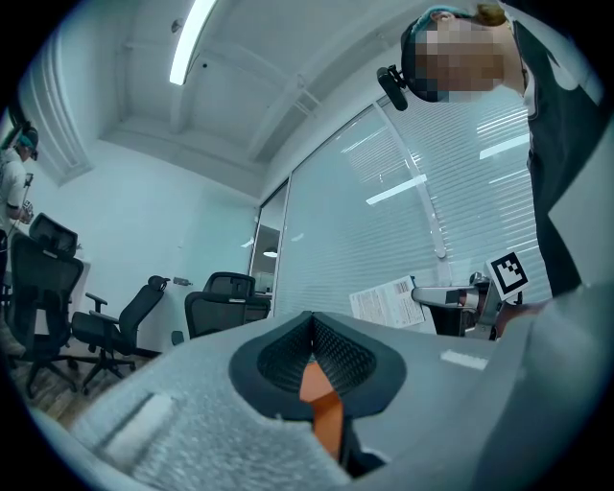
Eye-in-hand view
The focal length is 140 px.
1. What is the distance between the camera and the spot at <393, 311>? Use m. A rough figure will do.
0.21 metres from the camera.
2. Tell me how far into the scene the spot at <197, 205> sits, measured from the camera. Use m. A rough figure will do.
It's 1.64 metres away.
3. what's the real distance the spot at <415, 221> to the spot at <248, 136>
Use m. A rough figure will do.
Estimated: 2.91 metres.
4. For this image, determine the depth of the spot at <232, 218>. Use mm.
I'd estimate 1923 millimetres.
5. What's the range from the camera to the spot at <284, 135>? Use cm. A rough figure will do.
Its depth is about 223 centimetres.
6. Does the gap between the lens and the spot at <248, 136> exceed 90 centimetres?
Yes.
